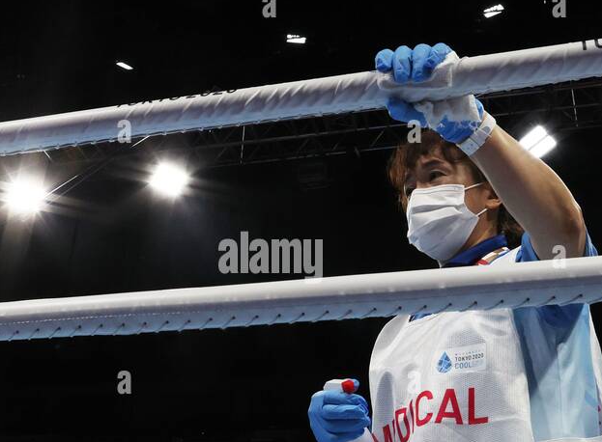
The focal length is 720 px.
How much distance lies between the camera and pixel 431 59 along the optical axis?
86cm

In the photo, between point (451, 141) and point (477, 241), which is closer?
point (451, 141)

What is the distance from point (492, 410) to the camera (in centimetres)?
92

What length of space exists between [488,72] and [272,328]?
914 centimetres

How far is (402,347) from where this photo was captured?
110 cm

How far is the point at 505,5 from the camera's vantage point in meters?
5.99

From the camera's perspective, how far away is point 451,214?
116 cm

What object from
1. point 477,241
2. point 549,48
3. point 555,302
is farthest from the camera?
point 477,241

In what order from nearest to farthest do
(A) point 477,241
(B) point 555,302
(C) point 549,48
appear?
(B) point 555,302 → (C) point 549,48 → (A) point 477,241

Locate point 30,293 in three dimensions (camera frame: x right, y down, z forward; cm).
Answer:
(-358, 97, 933)

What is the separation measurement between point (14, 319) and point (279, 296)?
0.30 metres

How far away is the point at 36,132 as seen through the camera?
1020 mm

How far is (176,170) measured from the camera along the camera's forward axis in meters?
7.90

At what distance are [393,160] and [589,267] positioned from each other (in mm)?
767

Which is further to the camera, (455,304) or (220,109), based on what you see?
(220,109)

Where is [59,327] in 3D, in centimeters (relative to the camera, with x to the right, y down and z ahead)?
(-26, 12, 76)

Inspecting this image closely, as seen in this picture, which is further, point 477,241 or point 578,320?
point 477,241

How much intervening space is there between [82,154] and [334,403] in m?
6.88

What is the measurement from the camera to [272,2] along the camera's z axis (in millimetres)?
6073

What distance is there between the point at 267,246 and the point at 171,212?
1.59 meters

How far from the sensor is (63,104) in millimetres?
6803

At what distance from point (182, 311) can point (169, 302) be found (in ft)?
0.05

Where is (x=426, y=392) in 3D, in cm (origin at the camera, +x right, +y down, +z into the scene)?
(17, 24, 98)
